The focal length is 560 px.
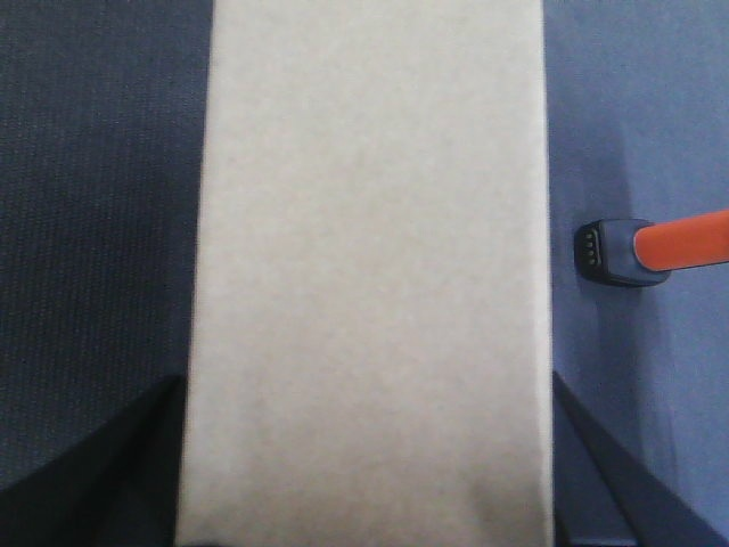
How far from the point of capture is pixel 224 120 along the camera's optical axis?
0.081 m

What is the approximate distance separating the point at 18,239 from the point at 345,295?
19.6cm

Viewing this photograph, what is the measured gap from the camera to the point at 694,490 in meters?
0.436

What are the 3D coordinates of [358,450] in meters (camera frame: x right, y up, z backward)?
(0.001, -0.027, -0.074)

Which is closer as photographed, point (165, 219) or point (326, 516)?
point (326, 516)

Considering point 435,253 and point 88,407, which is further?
point 88,407

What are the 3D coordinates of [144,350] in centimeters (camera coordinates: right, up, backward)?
(-9.0, -4.3, -23.8)

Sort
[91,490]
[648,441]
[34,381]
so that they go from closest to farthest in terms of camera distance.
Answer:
[91,490], [34,381], [648,441]

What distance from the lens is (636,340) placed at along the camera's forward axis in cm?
43.0

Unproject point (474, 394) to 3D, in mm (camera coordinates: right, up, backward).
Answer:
(16, -20, -75)

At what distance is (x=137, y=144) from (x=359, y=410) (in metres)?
0.214

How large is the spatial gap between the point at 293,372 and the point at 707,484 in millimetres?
503

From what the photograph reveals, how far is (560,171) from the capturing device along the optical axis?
16.32 inches

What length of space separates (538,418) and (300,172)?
0.154 ft

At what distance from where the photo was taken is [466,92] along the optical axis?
0.265ft

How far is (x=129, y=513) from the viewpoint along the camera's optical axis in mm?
74

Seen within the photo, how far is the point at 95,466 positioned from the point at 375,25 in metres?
0.072

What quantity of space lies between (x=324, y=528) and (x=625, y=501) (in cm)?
3.8

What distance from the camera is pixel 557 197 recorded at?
0.407 m

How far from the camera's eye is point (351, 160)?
3.16 inches

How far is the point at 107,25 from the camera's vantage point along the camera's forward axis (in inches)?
10.04

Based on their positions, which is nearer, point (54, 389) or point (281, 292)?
point (281, 292)

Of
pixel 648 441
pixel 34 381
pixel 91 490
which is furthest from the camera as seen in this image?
pixel 648 441
